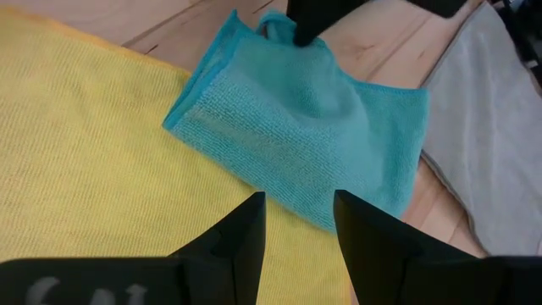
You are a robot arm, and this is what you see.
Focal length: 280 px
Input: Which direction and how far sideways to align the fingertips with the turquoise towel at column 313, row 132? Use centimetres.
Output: Right: 1.8 cm
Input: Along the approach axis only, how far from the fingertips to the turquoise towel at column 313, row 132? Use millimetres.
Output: 94 mm
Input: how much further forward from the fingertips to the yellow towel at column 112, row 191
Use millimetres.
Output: 64 mm
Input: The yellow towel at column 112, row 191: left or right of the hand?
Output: Left
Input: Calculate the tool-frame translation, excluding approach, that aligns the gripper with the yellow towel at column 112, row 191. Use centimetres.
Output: Left: 11.7 cm, down: 2.9 cm
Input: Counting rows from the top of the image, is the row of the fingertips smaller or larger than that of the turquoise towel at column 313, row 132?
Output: Larger
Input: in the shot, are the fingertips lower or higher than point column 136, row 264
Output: Higher
